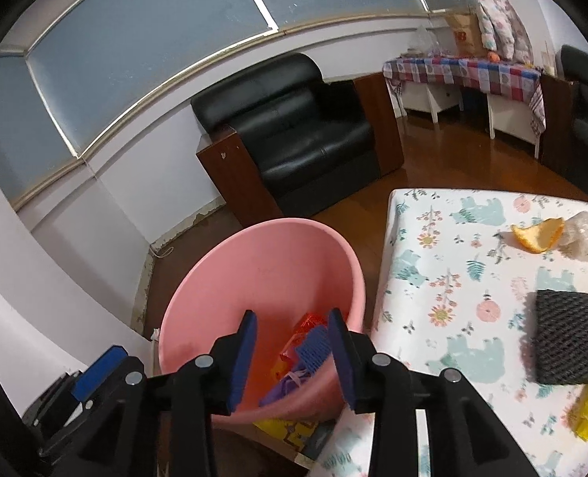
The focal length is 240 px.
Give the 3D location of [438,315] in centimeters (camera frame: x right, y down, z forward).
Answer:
(11.9, 6.2, 16.5)

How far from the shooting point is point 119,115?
1.14 metres

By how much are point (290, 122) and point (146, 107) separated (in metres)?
0.94

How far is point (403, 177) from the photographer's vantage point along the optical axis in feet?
3.73

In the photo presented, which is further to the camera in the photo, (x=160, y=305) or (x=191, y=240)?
(x=191, y=240)

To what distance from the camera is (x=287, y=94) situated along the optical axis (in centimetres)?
127.0

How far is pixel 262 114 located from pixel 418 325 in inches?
53.45

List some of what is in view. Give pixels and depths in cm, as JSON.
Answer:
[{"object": "blue foam", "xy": [314, 348], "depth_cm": 29.1}]

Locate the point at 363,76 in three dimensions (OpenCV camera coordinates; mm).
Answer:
(299, -718, 856)

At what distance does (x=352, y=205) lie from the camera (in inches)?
44.36

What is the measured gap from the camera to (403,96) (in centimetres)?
163.6

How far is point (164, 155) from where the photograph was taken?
1.42 meters

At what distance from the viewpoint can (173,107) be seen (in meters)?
1.24

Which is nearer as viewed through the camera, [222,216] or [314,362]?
[314,362]

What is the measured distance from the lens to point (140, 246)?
1558mm

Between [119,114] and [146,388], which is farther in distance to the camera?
[119,114]

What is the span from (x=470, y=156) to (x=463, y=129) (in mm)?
448

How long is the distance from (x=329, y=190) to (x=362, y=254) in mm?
367
